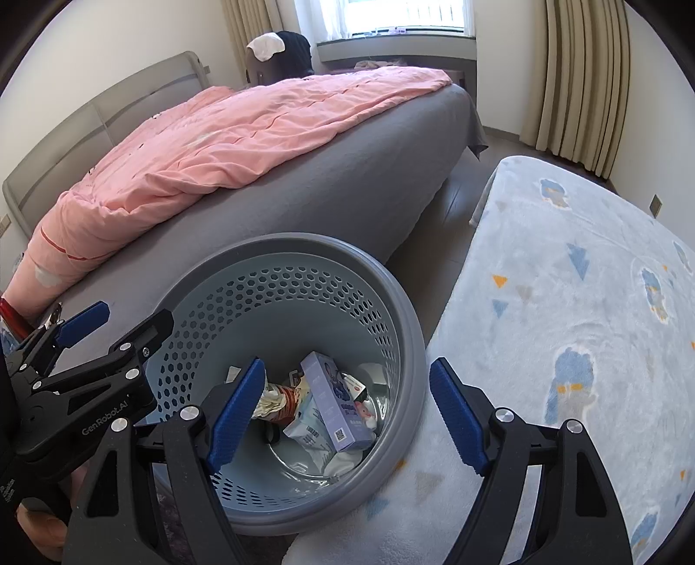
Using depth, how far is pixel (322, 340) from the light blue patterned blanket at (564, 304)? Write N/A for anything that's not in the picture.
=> 30.1 cm
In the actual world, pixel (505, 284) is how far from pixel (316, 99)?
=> 55.8 cm
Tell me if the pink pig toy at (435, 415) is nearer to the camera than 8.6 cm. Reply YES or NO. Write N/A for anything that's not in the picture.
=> N/A
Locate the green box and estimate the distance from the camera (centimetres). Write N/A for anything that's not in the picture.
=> N/A
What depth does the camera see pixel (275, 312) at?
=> 33.1 cm
